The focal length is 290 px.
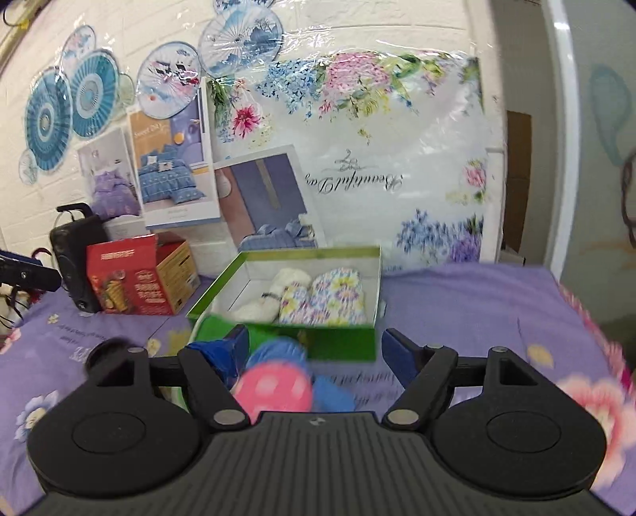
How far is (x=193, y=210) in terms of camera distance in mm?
535

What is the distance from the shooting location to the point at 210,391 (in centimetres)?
6.5

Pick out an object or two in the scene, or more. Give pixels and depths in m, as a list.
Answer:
- black speaker [76, 254]: 0.504 m
- red carton [131, 274]: 0.499 m
- white rolled towel [274, 298]: 0.491 m
- pink dotted ball [274, 391]: 0.210 m
- green box [286, 254]: 0.565 m
- floral mitt [330, 296]: 0.485 m

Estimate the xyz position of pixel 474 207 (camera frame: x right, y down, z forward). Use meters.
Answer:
(0.274, -0.090, 0.466)

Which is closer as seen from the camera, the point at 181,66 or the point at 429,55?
the point at 429,55

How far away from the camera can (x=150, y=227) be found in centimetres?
57.2

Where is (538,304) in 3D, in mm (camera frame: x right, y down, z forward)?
(369, 76, 393)

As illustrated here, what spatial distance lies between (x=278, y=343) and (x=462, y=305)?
0.308 metres

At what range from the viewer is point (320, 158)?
48.3cm

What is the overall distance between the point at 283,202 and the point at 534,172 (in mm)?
1397

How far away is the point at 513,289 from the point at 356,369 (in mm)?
309

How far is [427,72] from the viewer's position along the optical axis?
1.254 feet

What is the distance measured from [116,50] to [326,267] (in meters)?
0.691

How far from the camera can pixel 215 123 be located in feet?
1.568

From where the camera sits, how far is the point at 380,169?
471mm

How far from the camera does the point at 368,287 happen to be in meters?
0.507

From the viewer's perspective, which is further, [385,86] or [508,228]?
[508,228]
